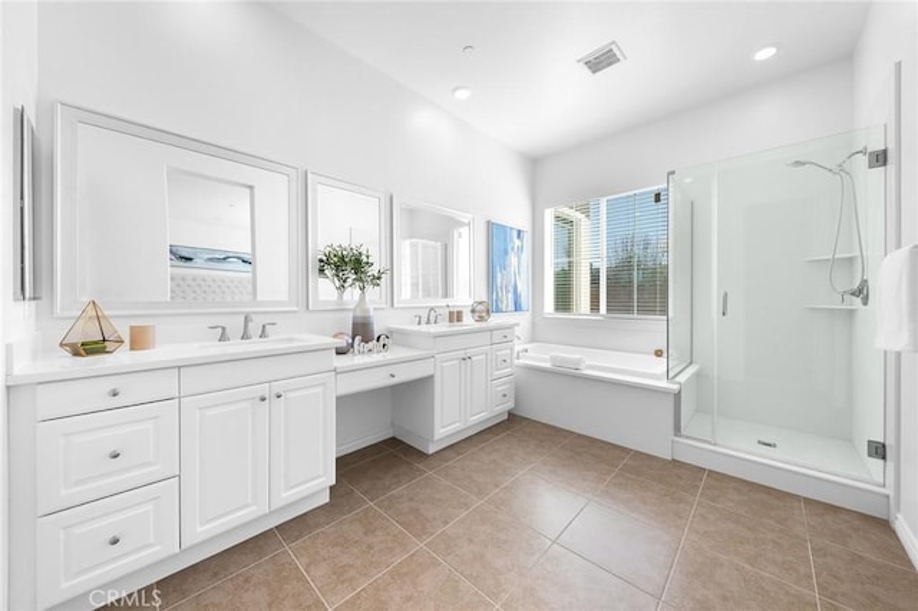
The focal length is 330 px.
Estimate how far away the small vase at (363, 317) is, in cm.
229.1
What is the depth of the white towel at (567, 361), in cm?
288.5
